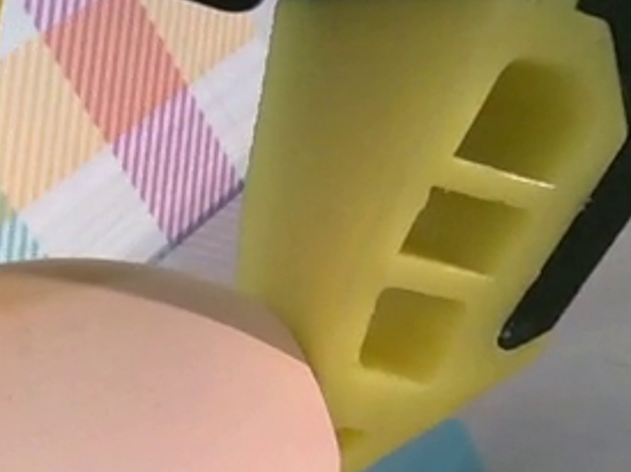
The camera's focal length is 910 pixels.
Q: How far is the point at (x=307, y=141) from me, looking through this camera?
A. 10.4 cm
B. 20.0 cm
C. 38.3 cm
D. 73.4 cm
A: A. 10.4 cm
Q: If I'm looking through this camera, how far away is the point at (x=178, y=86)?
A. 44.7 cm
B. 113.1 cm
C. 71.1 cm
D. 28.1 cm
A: C. 71.1 cm
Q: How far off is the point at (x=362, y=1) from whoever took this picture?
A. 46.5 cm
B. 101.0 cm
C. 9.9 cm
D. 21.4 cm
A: C. 9.9 cm
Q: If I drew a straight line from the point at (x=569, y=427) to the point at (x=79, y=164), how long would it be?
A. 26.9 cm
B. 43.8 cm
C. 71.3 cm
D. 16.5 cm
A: B. 43.8 cm
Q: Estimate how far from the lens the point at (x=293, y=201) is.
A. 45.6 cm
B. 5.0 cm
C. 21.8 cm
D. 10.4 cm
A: D. 10.4 cm
